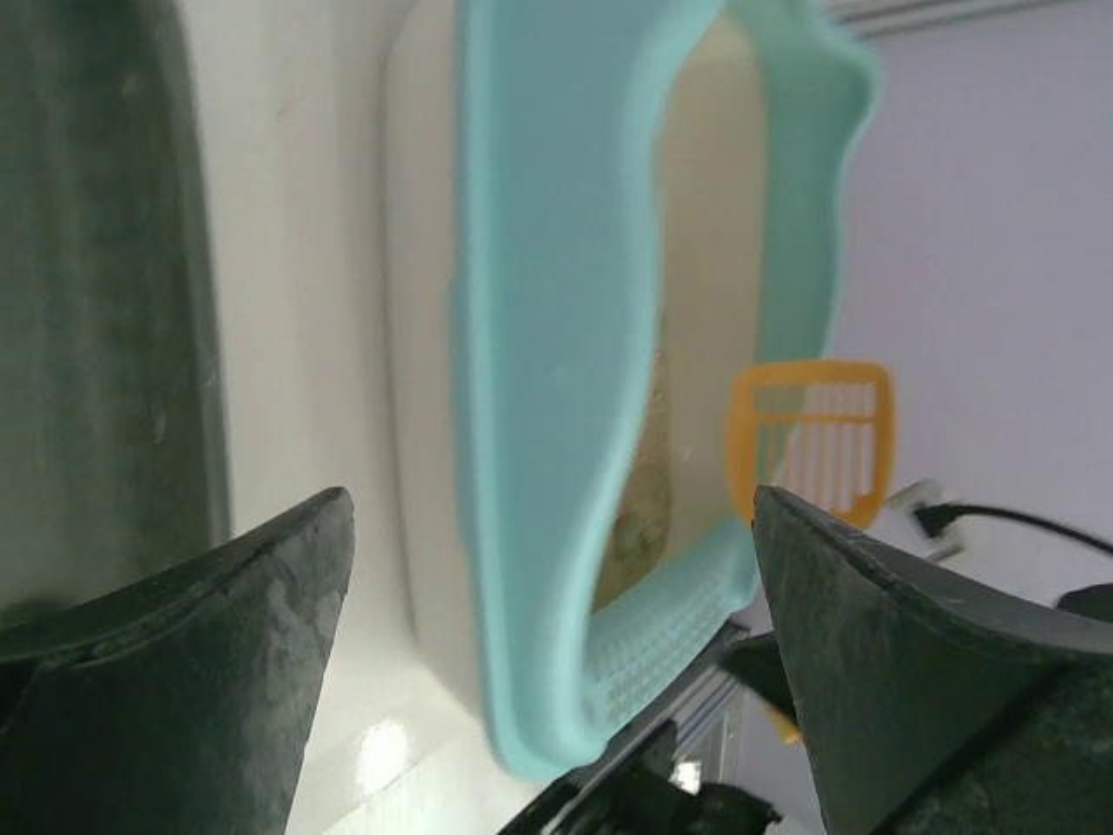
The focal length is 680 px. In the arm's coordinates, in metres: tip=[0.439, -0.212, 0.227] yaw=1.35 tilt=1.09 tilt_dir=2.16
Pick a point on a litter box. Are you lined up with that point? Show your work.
Litter box: at (616, 173)
Spot straight below the gripper: (220, 428)
Error right in the image ≈ 0.118 m
Error up in the image ≈ 0.091 m
Image right, in the arm's axes = (cos(yaw), sin(yaw)) = (cos(1.35), sin(1.35)) = (0.219, 0.976)
Image up, in the arm's axes = (-sin(yaw), cos(yaw)) = (-0.976, 0.219)
Move = error right · image right + error up · image up = 0.118 · (0.219, 0.976) + 0.091 · (-0.976, 0.219) = (-0.063, 0.135) m
Target = tip + move = (0.439, -0.212) + (-0.063, 0.135) = (0.376, -0.077) m
Length of the move = √((-0.063)² + 0.135²) = 0.149 m
Lined up (within 0.02 m)? 0.149 ≥ 0.02, so no
